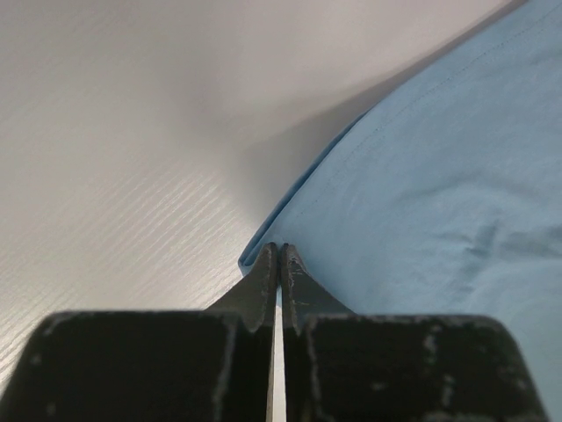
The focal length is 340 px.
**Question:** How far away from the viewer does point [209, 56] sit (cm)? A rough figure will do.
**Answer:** Roughly 18 cm

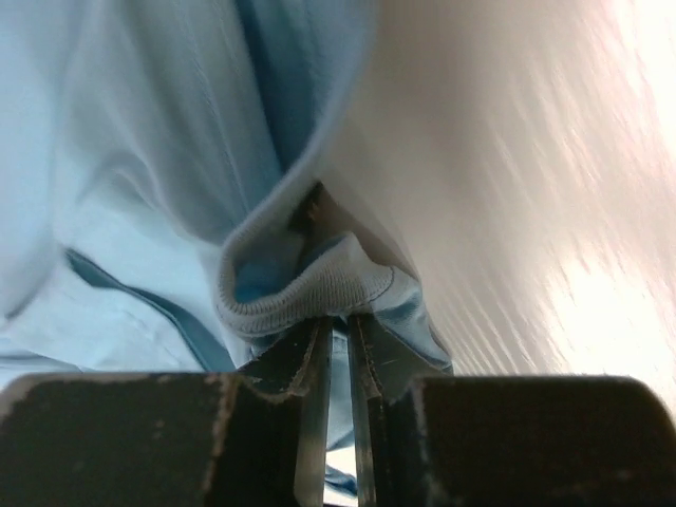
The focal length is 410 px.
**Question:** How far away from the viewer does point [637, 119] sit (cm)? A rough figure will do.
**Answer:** Roughly 8 cm

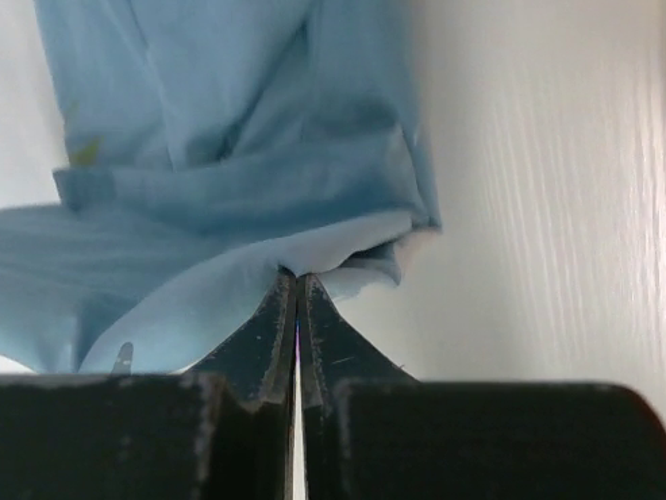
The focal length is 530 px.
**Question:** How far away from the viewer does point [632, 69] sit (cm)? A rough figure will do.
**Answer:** Roughly 23 cm

